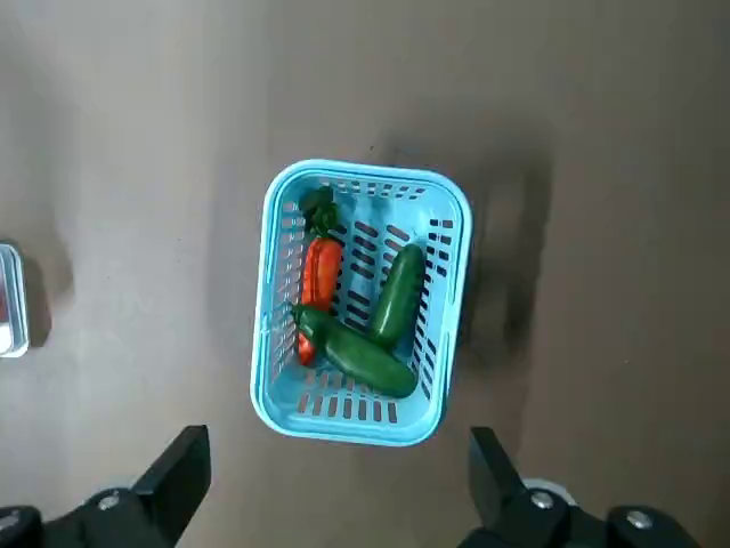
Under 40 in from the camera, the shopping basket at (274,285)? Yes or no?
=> yes
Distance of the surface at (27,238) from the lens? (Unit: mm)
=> ~572 mm
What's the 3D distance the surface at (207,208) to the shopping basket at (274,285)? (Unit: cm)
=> ~19.5 cm
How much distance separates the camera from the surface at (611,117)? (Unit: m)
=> ~0.553 m
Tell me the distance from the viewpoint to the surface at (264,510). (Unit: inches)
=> ~24.7 in
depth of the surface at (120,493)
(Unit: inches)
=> ~4.0 in
